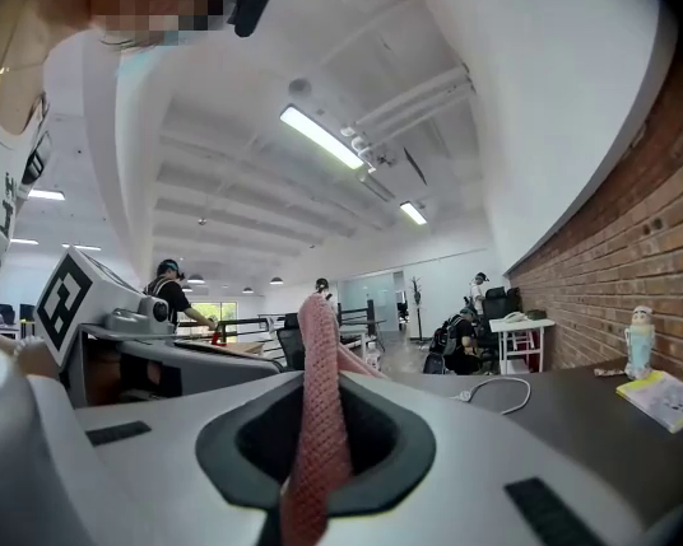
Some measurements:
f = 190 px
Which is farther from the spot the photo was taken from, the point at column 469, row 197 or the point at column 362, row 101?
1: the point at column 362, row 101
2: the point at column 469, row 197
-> 2: the point at column 469, row 197
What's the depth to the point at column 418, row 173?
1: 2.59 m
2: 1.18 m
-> 1: 2.59 m
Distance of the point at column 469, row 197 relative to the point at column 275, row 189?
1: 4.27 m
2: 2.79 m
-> 1: 4.27 m
